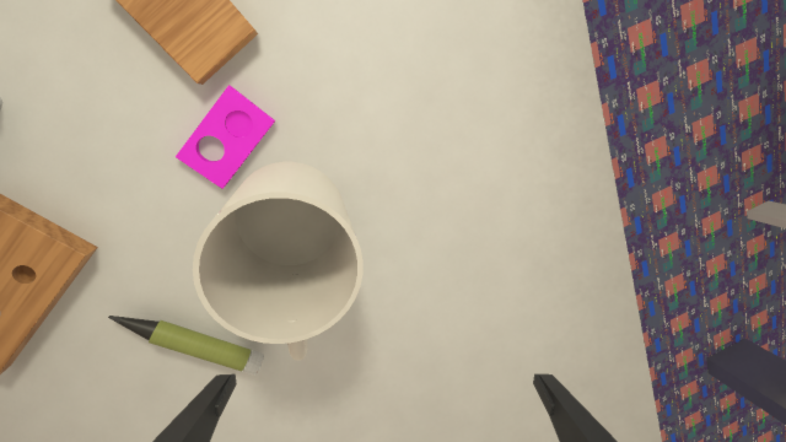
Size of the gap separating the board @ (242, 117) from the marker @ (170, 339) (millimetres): 116 millimetres
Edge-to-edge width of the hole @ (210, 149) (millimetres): 19 millimetres
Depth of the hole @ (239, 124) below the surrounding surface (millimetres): 3 millimetres
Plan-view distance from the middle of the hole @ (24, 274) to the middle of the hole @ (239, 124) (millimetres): 176 millimetres
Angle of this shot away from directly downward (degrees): 20°
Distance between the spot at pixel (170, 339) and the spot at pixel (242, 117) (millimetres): 177 millimetres
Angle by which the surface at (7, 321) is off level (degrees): 0°
